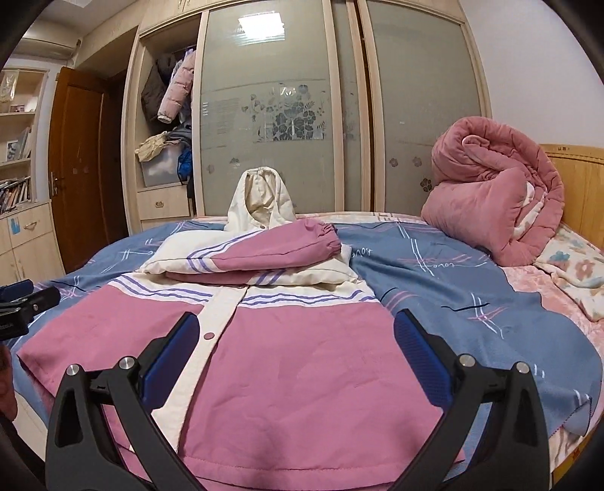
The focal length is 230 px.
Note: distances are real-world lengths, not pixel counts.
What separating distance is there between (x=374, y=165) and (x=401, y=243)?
652 mm

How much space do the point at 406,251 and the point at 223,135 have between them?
3.509 ft

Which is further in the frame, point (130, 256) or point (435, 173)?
point (435, 173)

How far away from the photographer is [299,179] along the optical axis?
1180mm

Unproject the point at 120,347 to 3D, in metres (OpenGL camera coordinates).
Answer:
(-0.231, -0.131, -0.213)

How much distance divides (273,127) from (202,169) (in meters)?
0.457

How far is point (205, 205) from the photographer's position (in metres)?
1.239

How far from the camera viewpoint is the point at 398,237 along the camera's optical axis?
72.7 centimetres

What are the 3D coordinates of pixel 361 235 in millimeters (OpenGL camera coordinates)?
(208, 37, -750)

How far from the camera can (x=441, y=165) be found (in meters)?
0.807

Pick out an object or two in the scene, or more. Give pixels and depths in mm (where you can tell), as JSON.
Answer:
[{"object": "blue patterned sheet", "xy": [453, 295], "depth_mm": 346}, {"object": "rolled pink quilt", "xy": [495, 188], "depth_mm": 542}, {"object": "cream hood", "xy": [261, 199], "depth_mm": 765}, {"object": "wooden headboard", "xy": [581, 181]}]

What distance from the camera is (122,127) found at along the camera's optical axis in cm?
105.2

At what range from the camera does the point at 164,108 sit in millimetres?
1035

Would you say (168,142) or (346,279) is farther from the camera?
(168,142)

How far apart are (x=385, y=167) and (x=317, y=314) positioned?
1.055 m

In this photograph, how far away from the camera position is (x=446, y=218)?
0.750m

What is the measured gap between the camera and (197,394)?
18.2cm

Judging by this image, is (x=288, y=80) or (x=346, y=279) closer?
(x=346, y=279)
